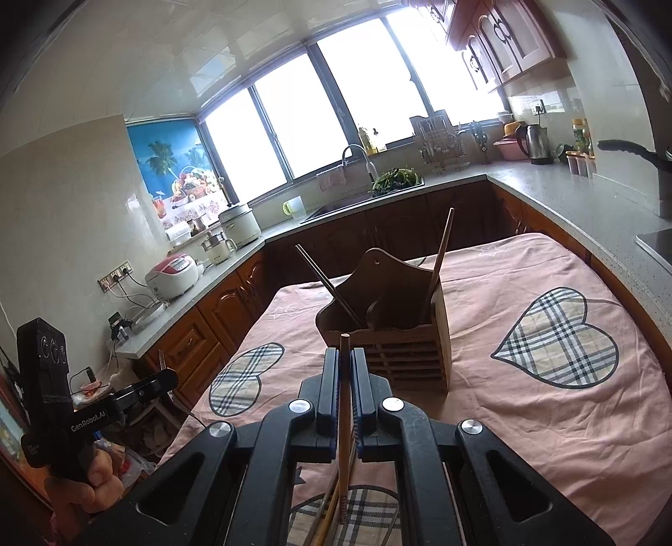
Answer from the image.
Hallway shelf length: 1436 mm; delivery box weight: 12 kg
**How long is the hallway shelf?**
The hallway shelf is 1436 mm long.

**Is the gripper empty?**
No, it holds a stick.

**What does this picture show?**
It shows a gripper holding a thin wooden stick in front of a wooden utensil holder on a pink cloth in a kitchen.

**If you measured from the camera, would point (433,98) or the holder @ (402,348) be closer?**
The holder @ (402,348)

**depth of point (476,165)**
Around 4.5 ft

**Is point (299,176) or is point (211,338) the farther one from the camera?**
Point (299,176)

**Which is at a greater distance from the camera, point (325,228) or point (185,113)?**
Point (185,113)

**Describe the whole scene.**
A gripper holds a wooden stick upright over a surface covered with pink cloth with plaid heart patterns, where a wooden holder with two sticks in it stands. Around it is a kitchen counter with wooden cabinets, a sink with leafy greens, a kettle and other appliances under a row of bright windows. At the left, a hand holds a black device.

